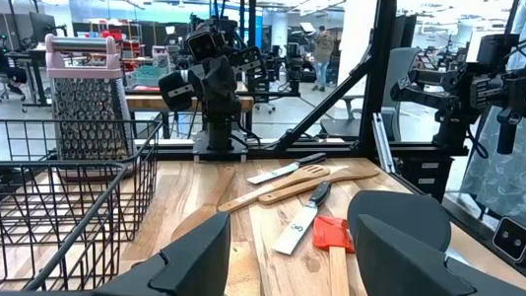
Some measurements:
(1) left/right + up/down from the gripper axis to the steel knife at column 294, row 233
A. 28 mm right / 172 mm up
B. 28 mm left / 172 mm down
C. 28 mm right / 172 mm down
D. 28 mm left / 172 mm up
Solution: C
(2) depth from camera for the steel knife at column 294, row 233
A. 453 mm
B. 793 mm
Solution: A
